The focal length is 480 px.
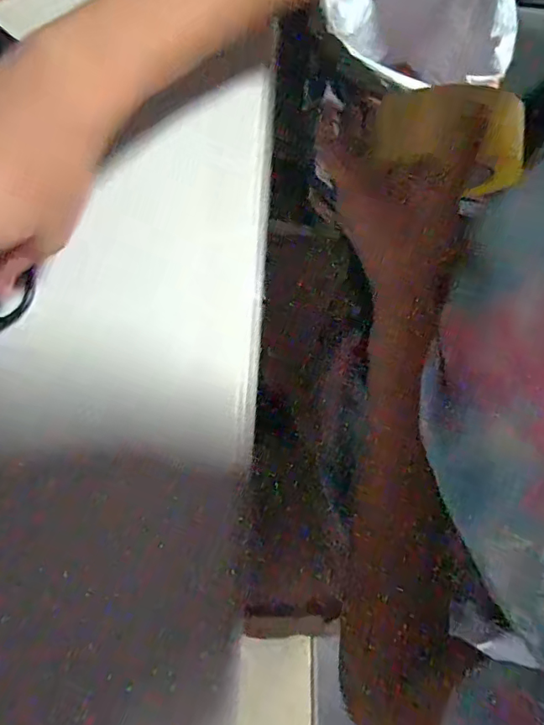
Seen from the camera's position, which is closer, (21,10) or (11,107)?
(11,107)

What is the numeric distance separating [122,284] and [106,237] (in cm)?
3.6

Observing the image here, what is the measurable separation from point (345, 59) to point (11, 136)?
50.5 centimetres

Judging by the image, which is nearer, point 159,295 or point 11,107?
point 11,107

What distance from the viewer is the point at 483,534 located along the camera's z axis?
247 millimetres

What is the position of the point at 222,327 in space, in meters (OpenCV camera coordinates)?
(-0.037, -0.031, 0.372)

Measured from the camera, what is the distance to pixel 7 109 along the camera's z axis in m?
0.213

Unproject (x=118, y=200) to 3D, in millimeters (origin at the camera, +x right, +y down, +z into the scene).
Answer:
(-112, -122, 341)

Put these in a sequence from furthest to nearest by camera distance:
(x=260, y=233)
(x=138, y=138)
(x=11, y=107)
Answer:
(x=260, y=233), (x=138, y=138), (x=11, y=107)

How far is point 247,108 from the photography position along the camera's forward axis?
33.9 cm

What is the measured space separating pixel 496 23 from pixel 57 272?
2.124ft

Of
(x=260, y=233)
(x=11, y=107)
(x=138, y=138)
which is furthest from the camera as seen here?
(x=260, y=233)

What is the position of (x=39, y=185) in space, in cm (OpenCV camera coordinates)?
(-11.3, -8.8, 22.7)

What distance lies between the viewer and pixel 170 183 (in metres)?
0.346

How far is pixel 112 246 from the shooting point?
0.347 m

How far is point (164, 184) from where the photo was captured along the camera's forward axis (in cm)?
34.6

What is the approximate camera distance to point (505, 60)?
595 mm

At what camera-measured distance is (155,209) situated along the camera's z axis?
0.349 meters

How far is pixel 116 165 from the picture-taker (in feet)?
1.095

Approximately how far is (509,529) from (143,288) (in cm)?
27.7

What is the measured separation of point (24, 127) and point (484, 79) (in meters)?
0.598

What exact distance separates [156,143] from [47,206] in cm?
13.4
